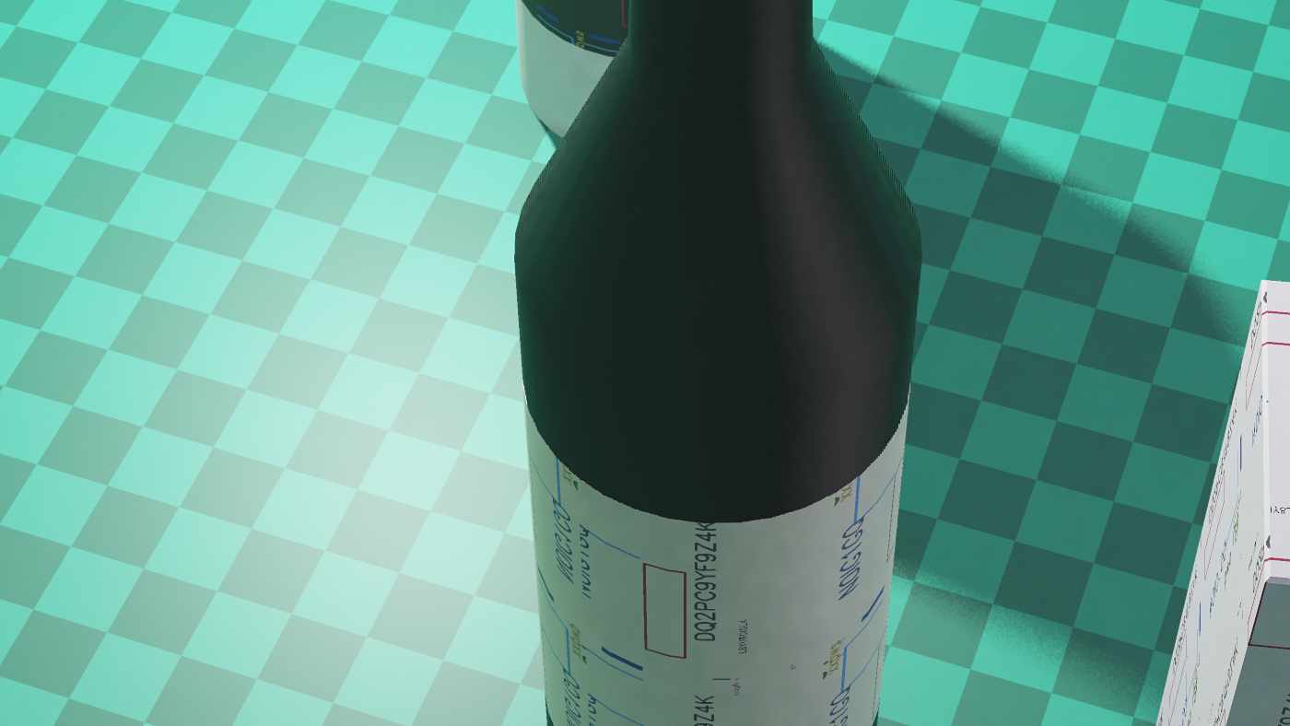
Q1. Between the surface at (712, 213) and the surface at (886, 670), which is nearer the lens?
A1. surface at (712, 213)

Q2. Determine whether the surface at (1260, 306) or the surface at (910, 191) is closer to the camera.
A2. surface at (1260, 306)

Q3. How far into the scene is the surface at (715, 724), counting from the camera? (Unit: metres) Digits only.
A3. 0.595

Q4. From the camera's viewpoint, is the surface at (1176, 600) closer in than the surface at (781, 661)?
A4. nope

